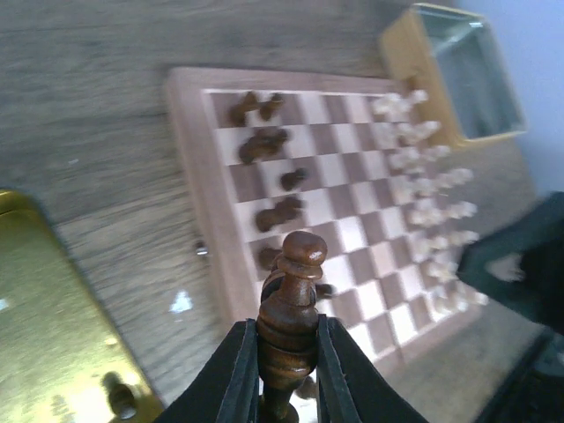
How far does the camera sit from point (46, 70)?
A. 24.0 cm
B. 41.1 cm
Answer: A. 24.0 cm
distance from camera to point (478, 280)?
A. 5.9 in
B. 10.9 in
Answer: A. 5.9 in
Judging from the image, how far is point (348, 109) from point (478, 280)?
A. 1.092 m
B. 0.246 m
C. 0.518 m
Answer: B. 0.246 m
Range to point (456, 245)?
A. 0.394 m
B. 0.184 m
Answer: A. 0.394 m
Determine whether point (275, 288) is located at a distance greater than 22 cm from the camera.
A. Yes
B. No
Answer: B. No
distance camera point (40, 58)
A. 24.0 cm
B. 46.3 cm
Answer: A. 24.0 cm
